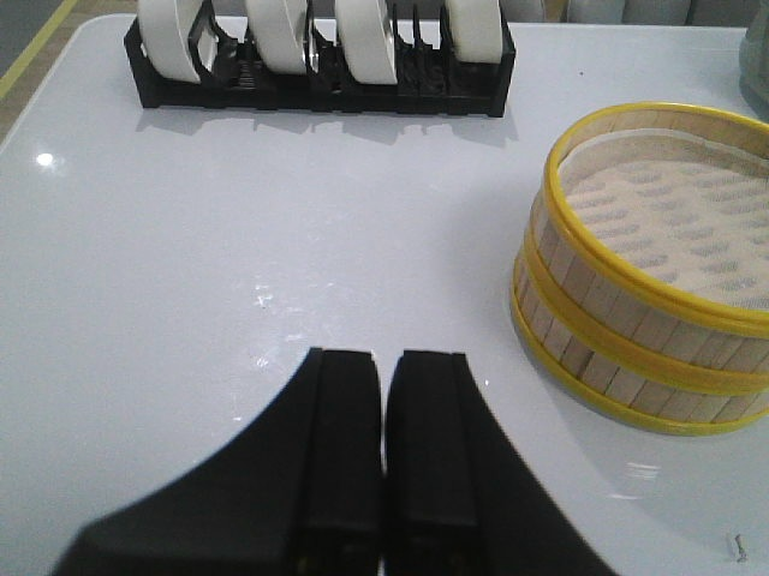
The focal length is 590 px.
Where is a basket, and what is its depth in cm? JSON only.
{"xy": [657, 341], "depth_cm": 35.4}
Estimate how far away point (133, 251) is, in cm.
50.8
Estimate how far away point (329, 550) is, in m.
0.074
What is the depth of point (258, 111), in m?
0.656
